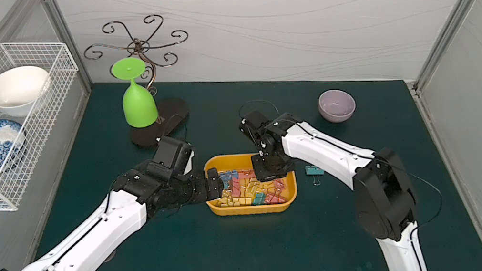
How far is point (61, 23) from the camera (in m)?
1.04
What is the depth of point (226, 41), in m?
1.13
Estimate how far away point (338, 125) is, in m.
1.12
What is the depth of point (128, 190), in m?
0.56
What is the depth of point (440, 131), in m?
1.17
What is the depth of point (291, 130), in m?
0.70
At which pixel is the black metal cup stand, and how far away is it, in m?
(171, 112), 1.139 m
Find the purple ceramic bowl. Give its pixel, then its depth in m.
(336, 105), 1.147 m
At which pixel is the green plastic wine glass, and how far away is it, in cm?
(140, 109), 87.0 cm
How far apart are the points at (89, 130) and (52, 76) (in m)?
0.43
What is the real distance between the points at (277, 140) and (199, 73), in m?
0.62
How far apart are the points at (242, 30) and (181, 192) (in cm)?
61.3
